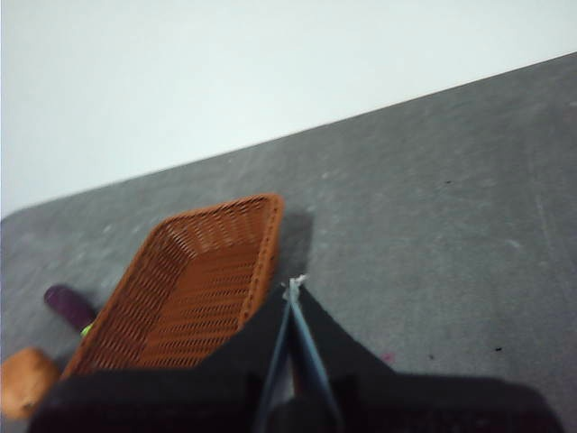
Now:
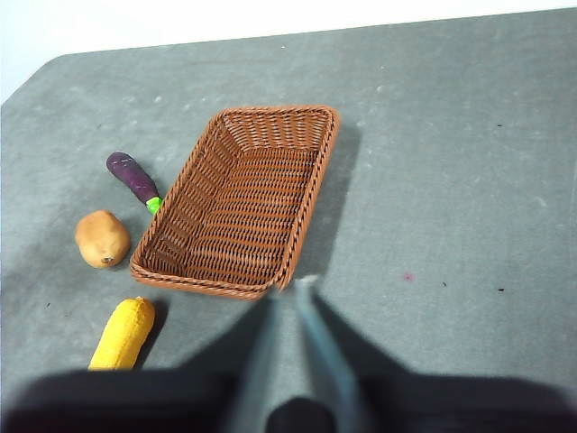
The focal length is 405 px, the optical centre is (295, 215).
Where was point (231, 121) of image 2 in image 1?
[174, 228]
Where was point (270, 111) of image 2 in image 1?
[212, 209]
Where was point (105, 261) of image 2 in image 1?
[26, 408]
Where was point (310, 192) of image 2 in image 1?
[257, 277]
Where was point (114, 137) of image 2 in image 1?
[59, 273]
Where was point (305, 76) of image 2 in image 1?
[252, 179]
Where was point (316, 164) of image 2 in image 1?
[262, 248]
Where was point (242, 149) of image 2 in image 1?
[189, 255]
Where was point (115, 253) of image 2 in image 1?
[38, 397]
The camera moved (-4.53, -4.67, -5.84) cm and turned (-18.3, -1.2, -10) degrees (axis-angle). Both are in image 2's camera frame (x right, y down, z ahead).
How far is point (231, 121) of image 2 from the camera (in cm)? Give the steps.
In image 1: (174, 228)
Lens distortion: small
With the camera's turn undone = (174, 228) rotated by (18.3, 1.2, 10) degrees = (189, 74)
Shift in y = 74 − 121 = -47 px
Pixels from centre = 74 − 215 = -141 px
Depth = (focal length × move down − pixels from centre × move ahead) ÷ shift = (405 × (-4.67) − (-141) × (-5.84)) ÷ (-47) = (-1891.35 − 823.44) ÷ (-47) = -2714.79 ÷ (-47) = 57.8 cm
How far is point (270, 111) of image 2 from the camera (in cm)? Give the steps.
In image 1: (212, 209)
Lens distortion: small
With the camera's turn undone = (212, 209) rotated by (18.3, 1.2, 10) degrees = (230, 60)
Shift in y = 60 − 111 = -51 px
Pixels from centre = 60 − 215 = -155 px
Depth = (focal length × move down − pixels from centre × move ahead) ÷ shift = (405 × (-4.67) − (-155) × (-5.84)) ÷ (-51) = (-1891.35 − 905.2) ÷ (-51) = -2796.55 ÷ (-51) = 54.8 cm
